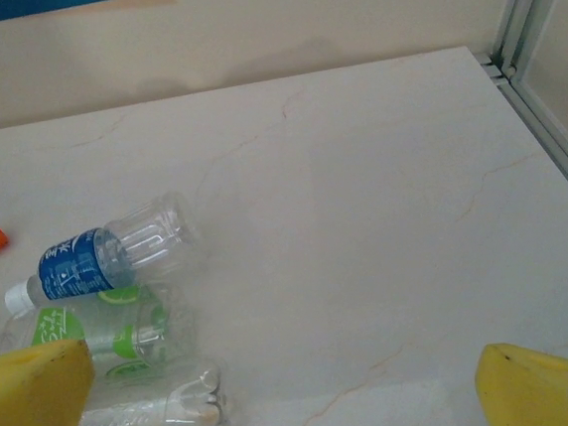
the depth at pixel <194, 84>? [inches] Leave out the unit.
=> 20.2
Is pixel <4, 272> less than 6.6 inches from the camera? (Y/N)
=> N
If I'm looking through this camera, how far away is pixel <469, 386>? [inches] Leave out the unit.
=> 10.1
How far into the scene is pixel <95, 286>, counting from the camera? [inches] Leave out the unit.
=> 11.4
